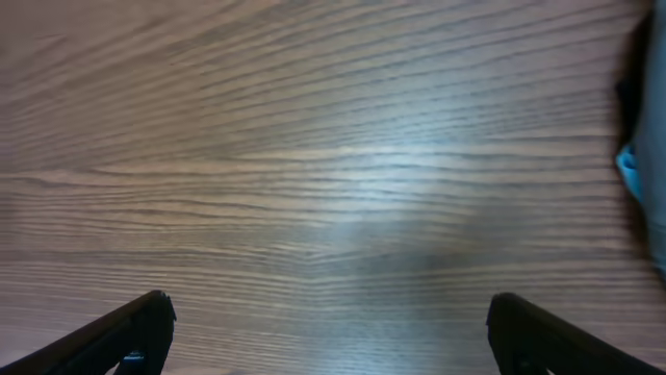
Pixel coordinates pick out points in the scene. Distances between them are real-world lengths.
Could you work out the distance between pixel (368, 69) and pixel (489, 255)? 14.7 centimetres
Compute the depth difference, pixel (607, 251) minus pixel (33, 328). -11.0 centimetres
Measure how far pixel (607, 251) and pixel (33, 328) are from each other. 45.8 centimetres
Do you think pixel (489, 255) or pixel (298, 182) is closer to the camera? pixel (489, 255)
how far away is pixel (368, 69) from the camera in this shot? 23.3 centimetres
